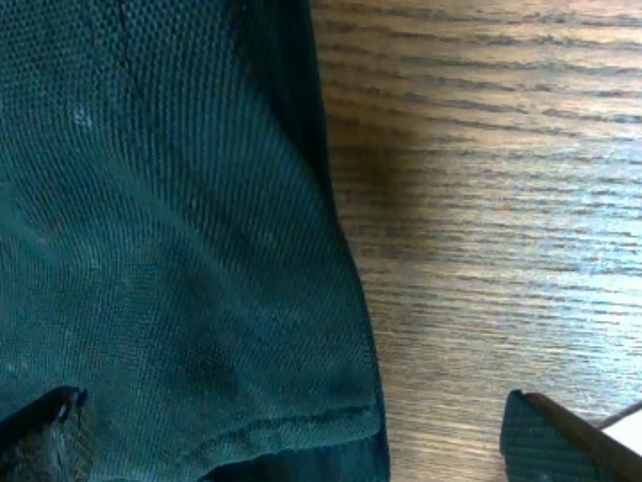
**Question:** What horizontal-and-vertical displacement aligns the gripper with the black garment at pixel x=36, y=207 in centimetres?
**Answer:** left 5.0cm, up 2.4cm

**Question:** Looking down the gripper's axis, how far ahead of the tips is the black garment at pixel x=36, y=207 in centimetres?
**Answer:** 2.9cm

